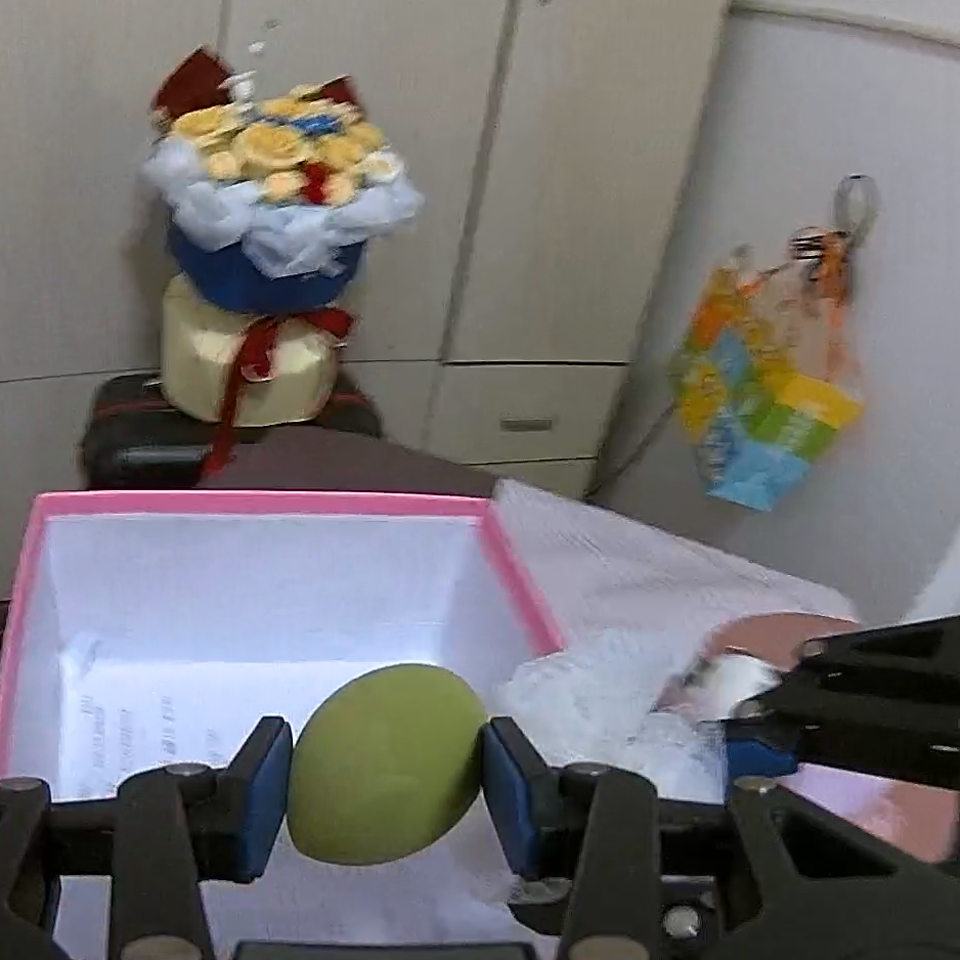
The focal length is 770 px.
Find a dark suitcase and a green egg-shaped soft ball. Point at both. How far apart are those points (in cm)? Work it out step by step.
Dark suitcase: at (135, 444), depth ≈ 79.4 cm
Green egg-shaped soft ball: at (385, 764), depth ≈ 13.9 cm
Gap in the image plane ≈ 30.9 cm
Depth gap = 79.4 − 13.9 = 65.5 cm
Distance = √(gap in the image plane² + depth gap²) = √(30.9² + 65.5²) = 72.4 cm
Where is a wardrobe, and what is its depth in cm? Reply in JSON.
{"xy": [533, 66], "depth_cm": 81.5}
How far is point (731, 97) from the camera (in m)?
0.896
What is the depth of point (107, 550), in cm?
32.2
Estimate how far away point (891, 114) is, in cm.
63.0
